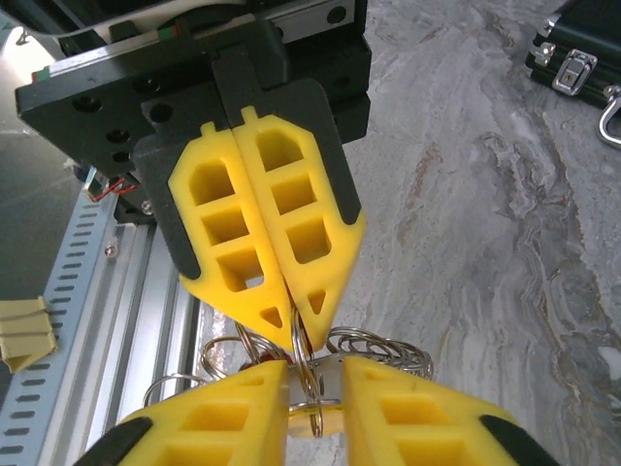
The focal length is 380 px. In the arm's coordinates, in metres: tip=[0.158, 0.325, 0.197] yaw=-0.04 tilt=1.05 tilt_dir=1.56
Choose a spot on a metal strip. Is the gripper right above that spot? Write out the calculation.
Metal strip: at (33, 393)
Spot straight below the gripper: (317, 385)
Gap right in the image ≈ -0.217 m
Gap up in the image ≈ 0.039 m (as if seen from straight overhead; perspective puts the point's pixel below the landing spot)
Image right, in the arm's axes = (cos(yaw), sin(yaw)) = (cos(-0.04), sin(-0.04)) = (0.999, -0.040)
Image up, in the arm's axes = (-sin(yaw), cos(yaw)) = (0.040, 0.999)
Move = gap right × image right + gap up × image up = -0.217 × (0.999, -0.040) + 0.039 × (0.040, 0.999) = (-0.215, 0.048) m
Goal = tip + move = (0.158, 0.325) + (-0.215, 0.048) = (-0.057, 0.373) m
Length of the move = √((-0.215)² + 0.048²) = 0.220 m
Lined up (within 0.02 m)? 0.220 ≥ 0.02, so no
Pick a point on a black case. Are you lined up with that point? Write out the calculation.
Black case: at (574, 55)
Spot straight below the gripper: (317, 385)
Gap right in the image ≈ 0.247 m
Gap up in the image ≈ 0.315 m
Image right, in the arm's axes = (cos(yaw), sin(yaw)) = (cos(-0.04), sin(-0.04)) = (0.999, -0.040)
Image up, in the arm's axes = (-sin(yaw), cos(yaw)) = (0.040, 0.999)
Move = gap right × image right + gap up × image up = 0.247 × (0.999, -0.040) + 0.315 × (0.040, 0.999) = (0.259, 0.305) m
Goal = tip + move = (0.158, 0.325) + (0.259, 0.305) = (0.417, 0.630) m
Length of the move = √(0.259² + 0.305²) = 0.400 m
Lined up (within 0.02 m)? 0.400 ≥ 0.02, so no
